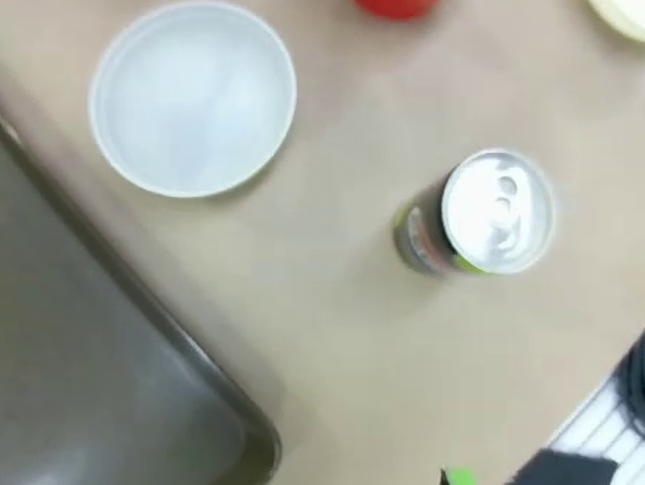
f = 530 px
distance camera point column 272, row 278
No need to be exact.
approximately 13 inches
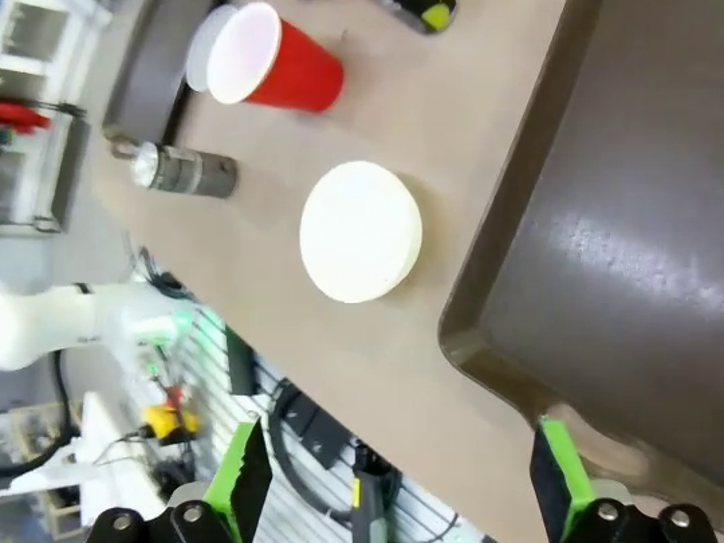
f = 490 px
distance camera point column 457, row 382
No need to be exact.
approximately 15 inches
